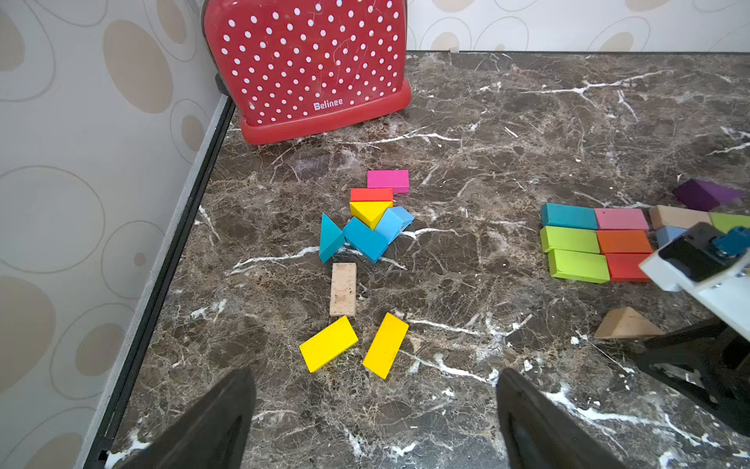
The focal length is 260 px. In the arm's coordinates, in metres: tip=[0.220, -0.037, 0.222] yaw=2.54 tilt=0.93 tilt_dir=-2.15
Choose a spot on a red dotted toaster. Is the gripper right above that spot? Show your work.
Red dotted toaster: pixel (308, 59)
Where the gripper would land: (377, 375)
Error right in the picture ≈ -0.082 m
Error up in the picture ≈ 0.335 m
Picture right, in the arm's axes = (cos(yaw), sin(yaw)) = (cos(2.54), sin(2.54)) = (-0.824, 0.566)
Picture up, in the arm's axes = (-sin(yaw), cos(yaw)) = (-0.566, -0.824)
Move = error right · picture right + error up · picture up = -0.082 · (-0.824, 0.566) + 0.335 · (-0.566, -0.824) = (-0.122, -0.322) m
Target = tip + move = (0.220, -0.037) + (-0.122, -0.322) = (0.098, -0.359) m
Length of the move = √((-0.122)² + (-0.322)²) = 0.344 m
Lined up (within 0.02 m)? 0.344 ≥ 0.02, so no
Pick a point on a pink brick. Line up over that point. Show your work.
Pink brick: pixel (394, 179)
Where the gripper would land: (377, 375)
Error right in the picture ≈ 0.027 m
Error up in the picture ≈ 0.237 m
Picture right, in the arm's axes = (cos(yaw), sin(yaw)) = (cos(2.54), sin(2.54)) = (-0.824, 0.566)
Picture up, in the arm's axes = (-sin(yaw), cos(yaw)) = (-0.566, -0.824)
Move = error right · picture right + error up · picture up = 0.027 · (-0.824, 0.566) + 0.237 · (-0.566, -0.824) = (-0.156, -0.180) m
Target = tip + move = (0.220, -0.037) + (-0.156, -0.180) = (0.064, -0.217) m
Length of the move = √((-0.156)² + (-0.180)²) = 0.238 m
Lined up already (within 0.02 m)? 0.238 ≥ 0.02, so no
